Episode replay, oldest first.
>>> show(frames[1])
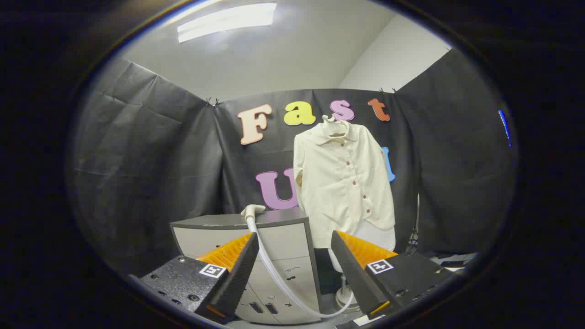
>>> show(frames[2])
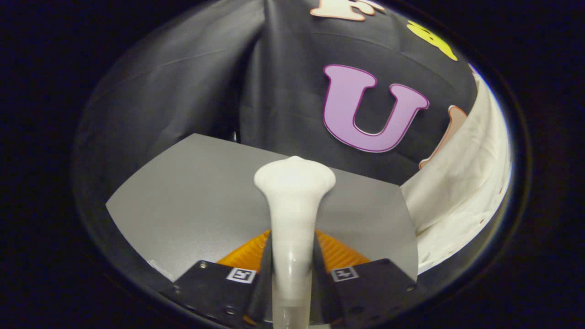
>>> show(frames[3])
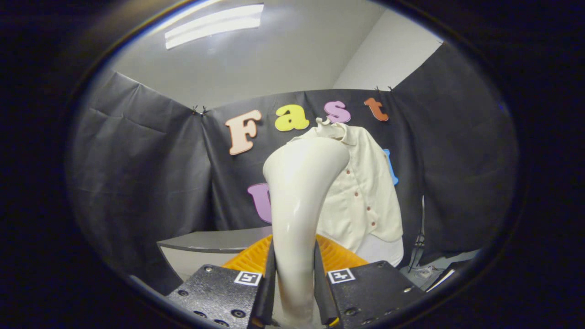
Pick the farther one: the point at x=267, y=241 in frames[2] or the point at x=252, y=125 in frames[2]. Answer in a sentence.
My answer is the point at x=252, y=125 in frames[2].

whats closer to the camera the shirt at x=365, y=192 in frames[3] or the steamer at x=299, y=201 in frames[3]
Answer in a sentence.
The closer one is the steamer.

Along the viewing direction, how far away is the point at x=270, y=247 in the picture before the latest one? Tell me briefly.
Estimated at 10.8 cm.

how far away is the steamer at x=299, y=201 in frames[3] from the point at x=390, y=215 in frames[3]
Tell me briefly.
Roughly 52.2 cm.

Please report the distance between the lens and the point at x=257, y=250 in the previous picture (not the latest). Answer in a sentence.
It's about 10.0 cm away.

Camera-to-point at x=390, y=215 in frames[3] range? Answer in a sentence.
The point at x=390, y=215 in frames[3] sits about 45.9 cm away.

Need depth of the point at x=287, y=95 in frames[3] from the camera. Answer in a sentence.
I'd estimate 104.5 cm.

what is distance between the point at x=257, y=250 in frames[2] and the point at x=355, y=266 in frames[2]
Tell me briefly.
Looks like 7.5 cm.

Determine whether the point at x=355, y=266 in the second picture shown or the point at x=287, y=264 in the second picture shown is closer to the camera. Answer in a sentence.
The point at x=355, y=266 in the second picture shown is closer to the camera.

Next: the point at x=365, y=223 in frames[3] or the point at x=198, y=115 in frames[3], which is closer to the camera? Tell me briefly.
The point at x=365, y=223 in frames[3], it seems.

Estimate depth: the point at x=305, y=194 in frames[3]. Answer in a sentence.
I'd say 11.1 cm.

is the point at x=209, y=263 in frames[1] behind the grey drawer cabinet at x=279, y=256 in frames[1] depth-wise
No.

